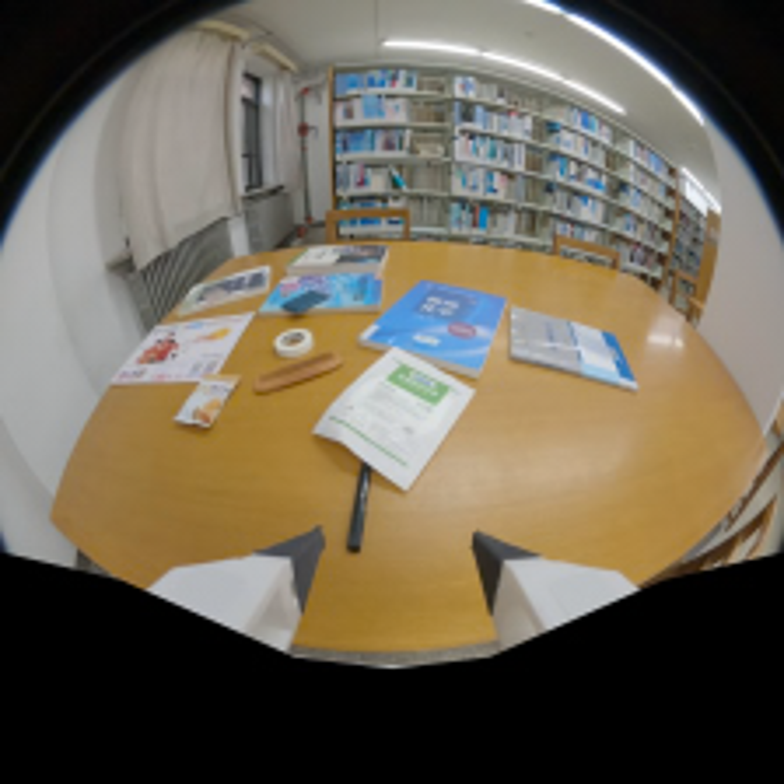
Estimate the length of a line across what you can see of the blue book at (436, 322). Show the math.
Physical size ≈ 19.2 cm
Edge pixels: (391, 309), (492, 339)
Size in the image = √((492 − 391)² + (339 − 309)²) = 105 px
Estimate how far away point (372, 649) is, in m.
0.189
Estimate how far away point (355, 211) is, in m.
1.188
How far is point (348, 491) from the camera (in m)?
0.306
